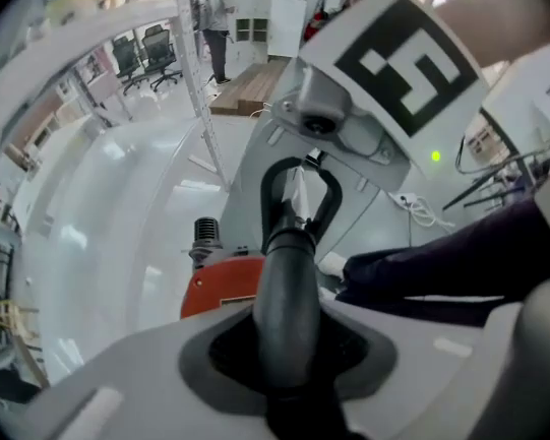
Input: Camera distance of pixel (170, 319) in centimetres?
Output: 61.2
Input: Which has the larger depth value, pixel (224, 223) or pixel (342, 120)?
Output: pixel (224, 223)
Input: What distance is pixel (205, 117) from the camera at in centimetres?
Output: 46.1
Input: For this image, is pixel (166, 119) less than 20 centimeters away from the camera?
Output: no
